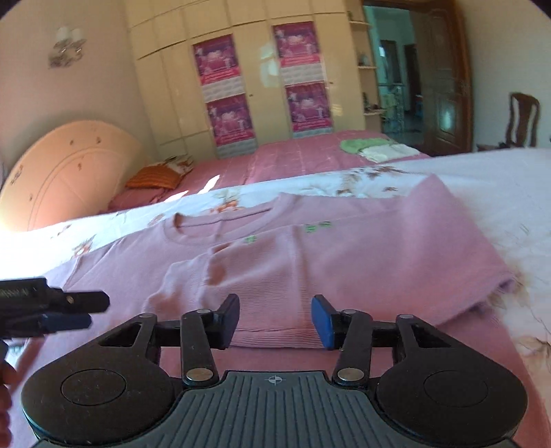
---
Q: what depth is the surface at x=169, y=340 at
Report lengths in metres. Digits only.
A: 0.08
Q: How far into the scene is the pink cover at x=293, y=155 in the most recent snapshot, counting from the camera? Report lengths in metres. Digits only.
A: 1.40
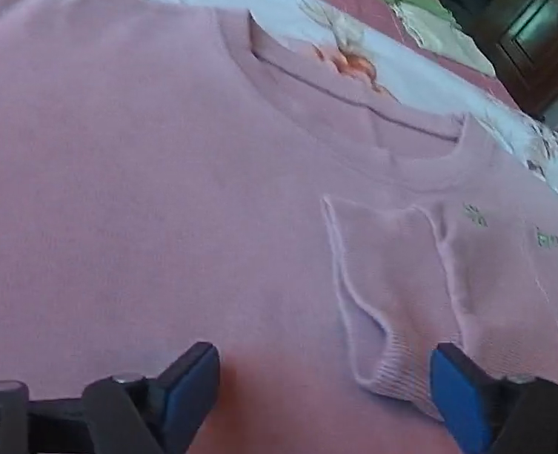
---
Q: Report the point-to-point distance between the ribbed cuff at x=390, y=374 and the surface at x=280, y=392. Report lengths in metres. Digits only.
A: 0.04
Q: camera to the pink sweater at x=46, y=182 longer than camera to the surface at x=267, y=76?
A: No
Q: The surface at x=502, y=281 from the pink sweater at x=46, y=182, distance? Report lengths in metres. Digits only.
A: 0.21
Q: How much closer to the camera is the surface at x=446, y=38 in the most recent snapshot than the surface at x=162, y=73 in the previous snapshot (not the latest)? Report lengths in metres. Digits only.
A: 0.55
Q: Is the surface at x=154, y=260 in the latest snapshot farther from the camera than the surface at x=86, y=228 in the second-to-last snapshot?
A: No
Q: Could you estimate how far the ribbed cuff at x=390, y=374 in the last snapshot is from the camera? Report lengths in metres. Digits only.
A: 0.18
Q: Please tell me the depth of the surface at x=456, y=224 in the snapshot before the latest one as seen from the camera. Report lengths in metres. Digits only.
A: 0.20
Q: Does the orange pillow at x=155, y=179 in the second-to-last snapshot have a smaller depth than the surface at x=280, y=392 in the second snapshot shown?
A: No
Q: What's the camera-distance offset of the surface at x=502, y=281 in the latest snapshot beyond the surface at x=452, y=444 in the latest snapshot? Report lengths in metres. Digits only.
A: 0.07
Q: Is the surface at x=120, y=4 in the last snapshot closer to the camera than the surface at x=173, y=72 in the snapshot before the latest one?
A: Yes
